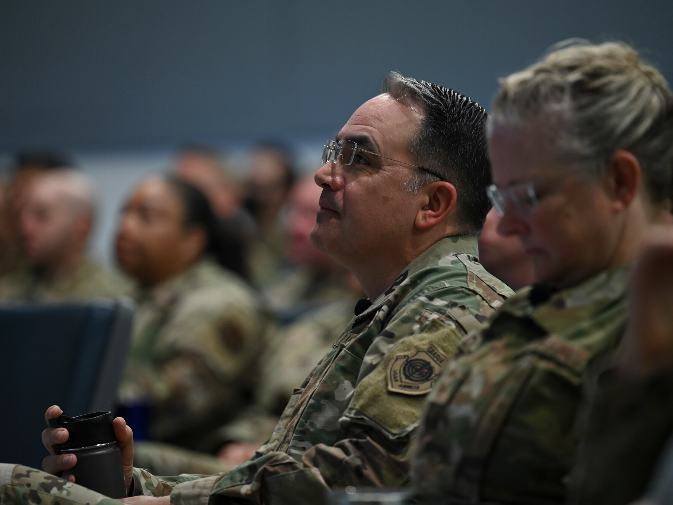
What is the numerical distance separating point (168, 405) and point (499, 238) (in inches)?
65.0

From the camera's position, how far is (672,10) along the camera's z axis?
990cm

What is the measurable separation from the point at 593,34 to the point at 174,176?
110 inches

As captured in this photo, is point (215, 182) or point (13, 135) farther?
point (13, 135)

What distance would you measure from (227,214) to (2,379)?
604cm

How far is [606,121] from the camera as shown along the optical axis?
2357 millimetres

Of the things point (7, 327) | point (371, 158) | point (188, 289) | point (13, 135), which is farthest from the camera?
point (13, 135)

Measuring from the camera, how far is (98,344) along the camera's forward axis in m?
4.91

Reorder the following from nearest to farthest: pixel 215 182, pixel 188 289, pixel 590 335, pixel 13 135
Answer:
pixel 590 335, pixel 188 289, pixel 215 182, pixel 13 135

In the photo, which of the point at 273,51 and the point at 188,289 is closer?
the point at 188,289

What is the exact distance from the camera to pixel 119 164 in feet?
48.2

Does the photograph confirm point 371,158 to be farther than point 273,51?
No

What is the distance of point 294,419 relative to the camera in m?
3.28

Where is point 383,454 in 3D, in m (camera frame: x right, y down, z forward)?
(0.07, 0.30, 2.74)

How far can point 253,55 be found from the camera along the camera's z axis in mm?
13461

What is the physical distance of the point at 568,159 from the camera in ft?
7.77

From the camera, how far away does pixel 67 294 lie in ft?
30.6

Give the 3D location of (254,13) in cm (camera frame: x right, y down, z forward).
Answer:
(-59, -173, 1331)

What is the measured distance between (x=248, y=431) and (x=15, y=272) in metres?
4.18

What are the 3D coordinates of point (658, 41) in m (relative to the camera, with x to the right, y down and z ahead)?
(1.76, -1.15, 10.01)

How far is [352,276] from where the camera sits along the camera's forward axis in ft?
22.7

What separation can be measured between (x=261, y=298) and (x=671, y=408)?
6094 millimetres

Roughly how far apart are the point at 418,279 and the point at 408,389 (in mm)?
505
